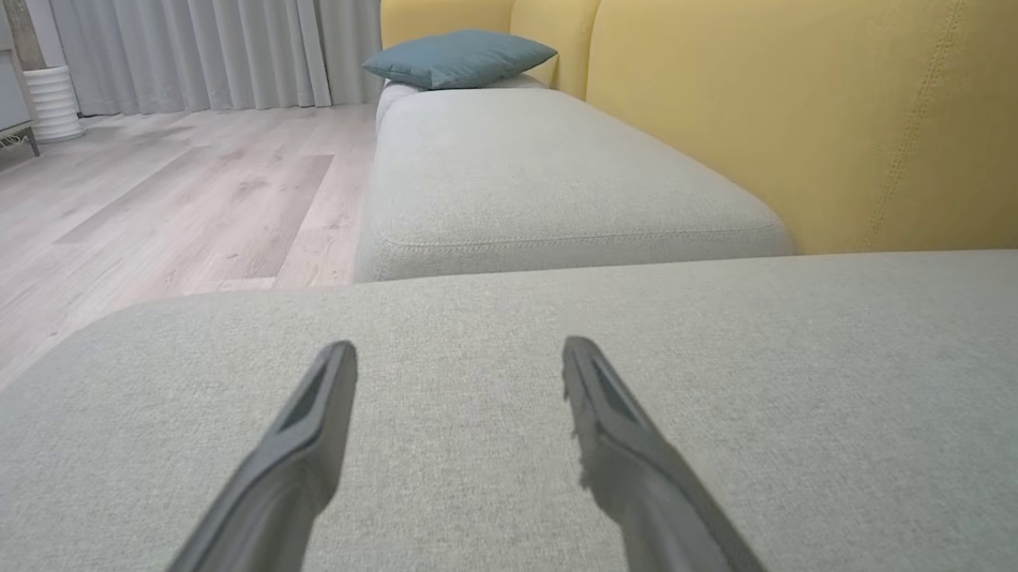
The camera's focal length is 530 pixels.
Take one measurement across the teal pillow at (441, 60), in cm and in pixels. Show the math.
Physical size ≈ 65.0 cm
Edge pixels: (363, 66), (556, 52)
Apparent size = √((556 − 363)² + (66 − 52)²) = 194 px
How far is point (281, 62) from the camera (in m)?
3.390
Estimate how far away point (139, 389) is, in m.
0.331
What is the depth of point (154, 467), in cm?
26.8
